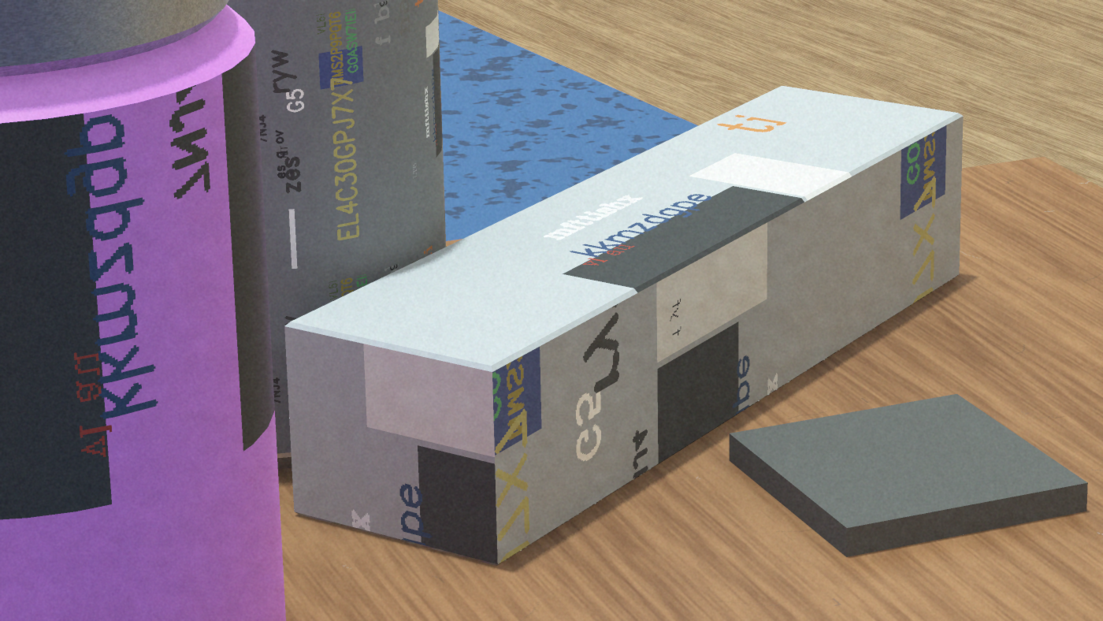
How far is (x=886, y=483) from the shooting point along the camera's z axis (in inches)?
23.77

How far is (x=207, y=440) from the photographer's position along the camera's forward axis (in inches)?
18.27

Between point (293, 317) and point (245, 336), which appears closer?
point (245, 336)

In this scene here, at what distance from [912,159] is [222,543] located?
0.27 meters

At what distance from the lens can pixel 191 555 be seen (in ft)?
1.53

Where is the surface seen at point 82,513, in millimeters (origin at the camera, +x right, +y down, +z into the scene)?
(-67, 29, 453)

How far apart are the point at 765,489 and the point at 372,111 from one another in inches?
4.15

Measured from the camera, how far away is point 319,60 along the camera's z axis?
0.60 meters

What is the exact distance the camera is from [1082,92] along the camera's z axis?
141.10 inches

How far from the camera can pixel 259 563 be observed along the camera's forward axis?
482 mm

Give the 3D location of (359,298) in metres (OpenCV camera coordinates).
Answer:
(-0.037, -0.002, 0.608)

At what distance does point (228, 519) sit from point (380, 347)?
0.12 metres

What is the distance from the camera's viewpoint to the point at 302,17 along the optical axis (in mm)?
598

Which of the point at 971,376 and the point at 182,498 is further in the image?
the point at 971,376

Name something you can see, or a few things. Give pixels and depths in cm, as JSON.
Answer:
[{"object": "tile", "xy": [906, 474], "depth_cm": 60.7}]

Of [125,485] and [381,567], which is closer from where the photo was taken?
[125,485]

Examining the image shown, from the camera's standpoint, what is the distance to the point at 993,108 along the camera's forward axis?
3.53 meters
